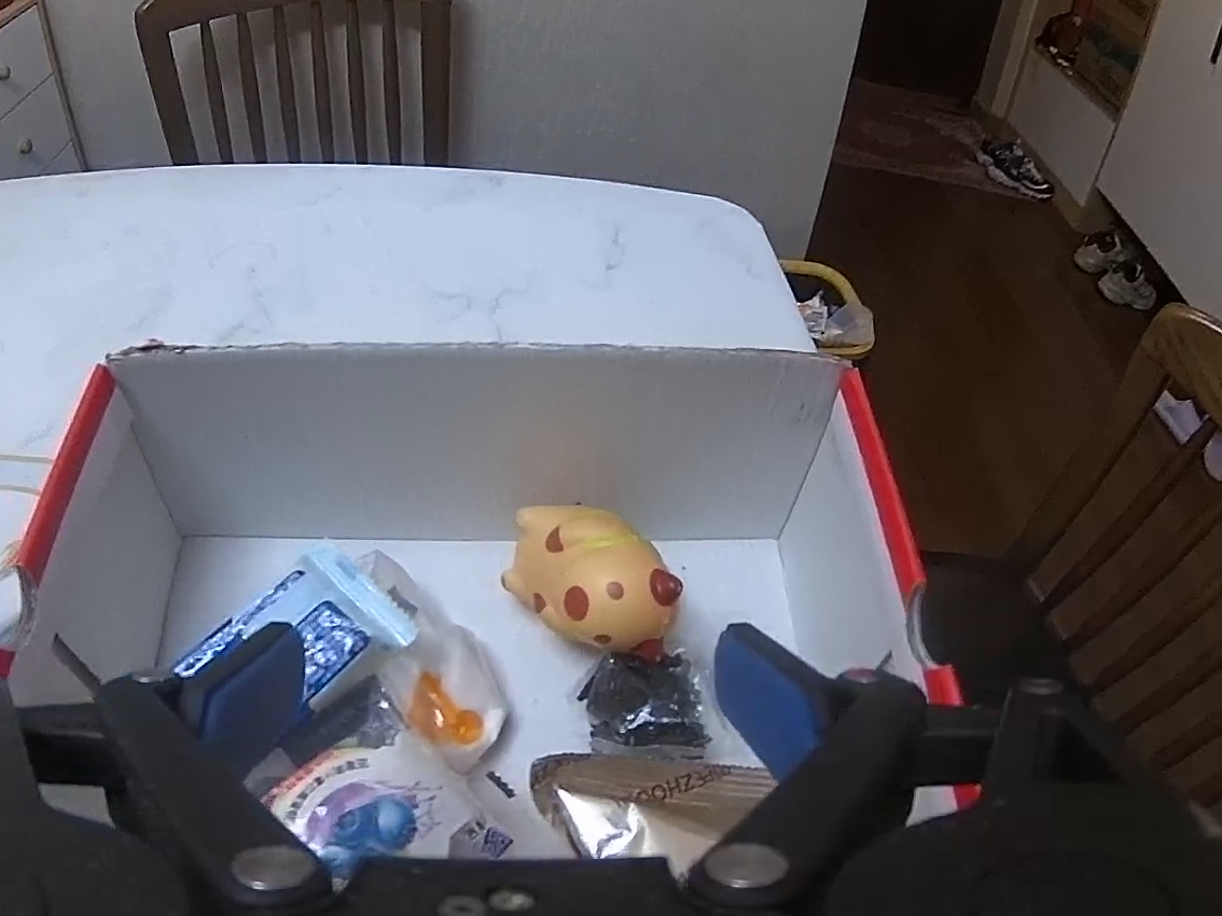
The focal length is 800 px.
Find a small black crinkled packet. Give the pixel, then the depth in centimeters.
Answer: (644,699), 26.7 cm
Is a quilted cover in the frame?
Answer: No
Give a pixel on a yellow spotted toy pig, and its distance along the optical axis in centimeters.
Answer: (595,580), 26.9 cm
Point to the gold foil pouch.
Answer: (639,802)
